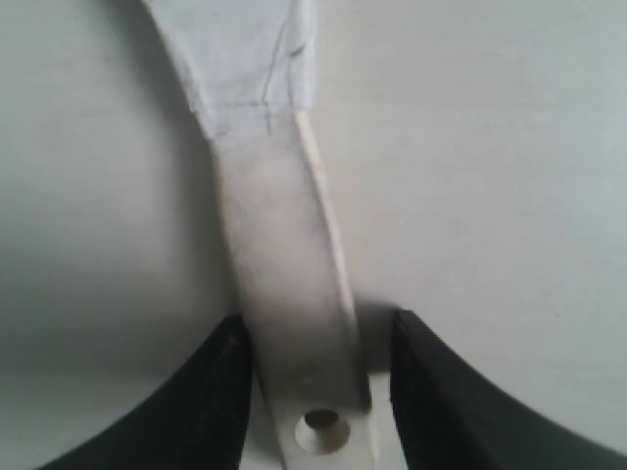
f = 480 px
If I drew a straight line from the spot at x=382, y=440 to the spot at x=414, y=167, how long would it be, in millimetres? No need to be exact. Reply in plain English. The segment joining the spot at x=382, y=440 and the spot at x=414, y=167 has a length of 78mm.
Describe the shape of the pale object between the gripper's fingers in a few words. Long, flat and narrow
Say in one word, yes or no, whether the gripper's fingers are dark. Yes
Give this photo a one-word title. Grasp
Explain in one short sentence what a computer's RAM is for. RAM temporarily holds the data and programs a computer is currently using.
